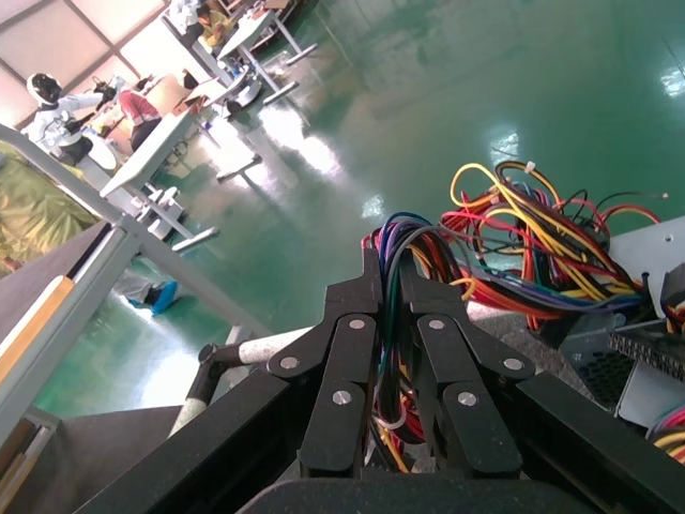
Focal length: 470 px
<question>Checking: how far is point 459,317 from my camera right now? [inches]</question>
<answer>about 4.9 inches</answer>
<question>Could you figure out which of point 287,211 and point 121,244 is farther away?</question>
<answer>point 287,211</answer>
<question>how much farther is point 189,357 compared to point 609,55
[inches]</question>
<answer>about 25.5 inches</answer>
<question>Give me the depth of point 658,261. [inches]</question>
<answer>about 9.9 inches</answer>
